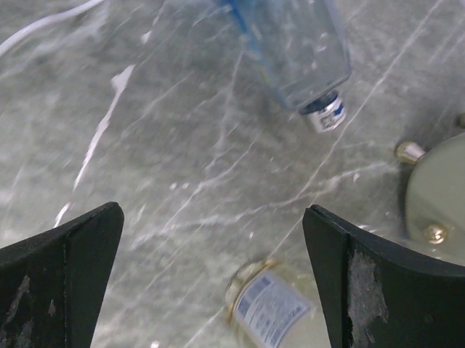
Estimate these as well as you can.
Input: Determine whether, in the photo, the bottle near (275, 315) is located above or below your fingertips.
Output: below
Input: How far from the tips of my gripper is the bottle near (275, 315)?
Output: 132 mm
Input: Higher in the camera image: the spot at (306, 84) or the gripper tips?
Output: the spot at (306, 84)
